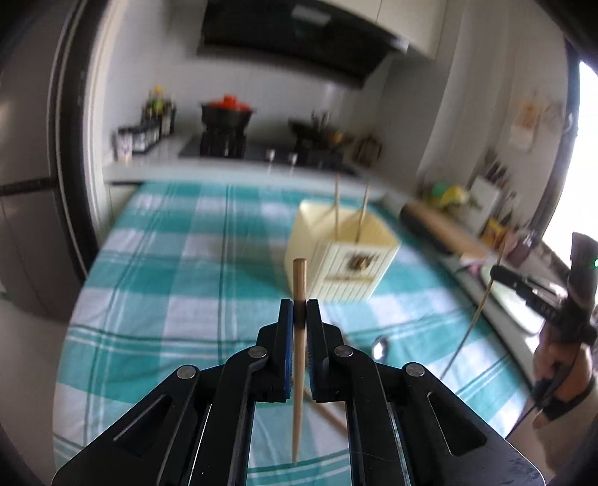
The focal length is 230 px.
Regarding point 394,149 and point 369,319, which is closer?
point 369,319

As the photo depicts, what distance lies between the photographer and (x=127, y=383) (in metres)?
0.19

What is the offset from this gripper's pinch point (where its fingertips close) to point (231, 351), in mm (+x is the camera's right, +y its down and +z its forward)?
(-88, 104, 148)

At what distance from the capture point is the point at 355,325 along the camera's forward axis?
37.0 centimetres

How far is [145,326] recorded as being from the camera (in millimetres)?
263

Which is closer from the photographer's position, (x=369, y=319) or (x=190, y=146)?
(x=369, y=319)

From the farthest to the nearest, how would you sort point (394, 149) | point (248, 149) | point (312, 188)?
point (394, 149) > point (248, 149) > point (312, 188)

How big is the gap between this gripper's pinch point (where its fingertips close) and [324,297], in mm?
266

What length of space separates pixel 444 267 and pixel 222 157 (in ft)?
2.72

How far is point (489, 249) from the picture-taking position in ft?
2.50

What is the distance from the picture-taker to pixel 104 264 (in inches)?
12.41

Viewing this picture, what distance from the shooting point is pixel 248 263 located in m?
0.43

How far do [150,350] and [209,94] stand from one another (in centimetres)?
117.2

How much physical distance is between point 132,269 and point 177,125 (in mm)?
983

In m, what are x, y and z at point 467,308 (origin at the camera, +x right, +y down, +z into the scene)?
(0.454, 0.162, 0.478)

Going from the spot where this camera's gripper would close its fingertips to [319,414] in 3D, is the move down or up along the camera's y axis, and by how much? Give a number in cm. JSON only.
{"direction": "down", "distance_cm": 17.3}

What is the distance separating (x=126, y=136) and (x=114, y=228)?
0.36m

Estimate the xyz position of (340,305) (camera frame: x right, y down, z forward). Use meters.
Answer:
(0.077, 0.104, 0.403)

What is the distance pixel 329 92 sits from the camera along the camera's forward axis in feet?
3.56

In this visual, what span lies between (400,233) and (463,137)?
70.0 cm

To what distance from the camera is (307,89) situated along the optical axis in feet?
3.45

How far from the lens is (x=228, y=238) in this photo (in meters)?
0.48

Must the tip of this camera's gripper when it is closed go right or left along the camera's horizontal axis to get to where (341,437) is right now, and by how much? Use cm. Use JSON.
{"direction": "right", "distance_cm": 5.5}

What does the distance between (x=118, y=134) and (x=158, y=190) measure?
26.6cm

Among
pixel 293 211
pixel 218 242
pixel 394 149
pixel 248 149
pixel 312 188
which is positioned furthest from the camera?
pixel 394 149

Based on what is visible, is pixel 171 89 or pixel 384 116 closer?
pixel 171 89

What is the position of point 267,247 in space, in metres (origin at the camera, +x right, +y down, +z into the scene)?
(-0.064, 0.000, 0.487)
